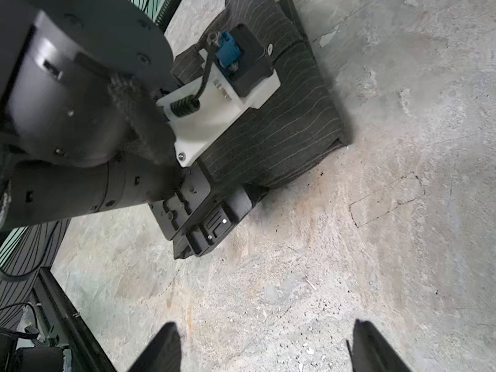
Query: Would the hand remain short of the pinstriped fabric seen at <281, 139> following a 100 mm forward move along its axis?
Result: yes
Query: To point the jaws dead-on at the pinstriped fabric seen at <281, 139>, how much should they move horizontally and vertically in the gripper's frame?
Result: right: 22 mm, down: 28 mm
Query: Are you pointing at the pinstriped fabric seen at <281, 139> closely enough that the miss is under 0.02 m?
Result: no
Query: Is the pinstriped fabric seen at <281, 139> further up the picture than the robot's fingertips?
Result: yes
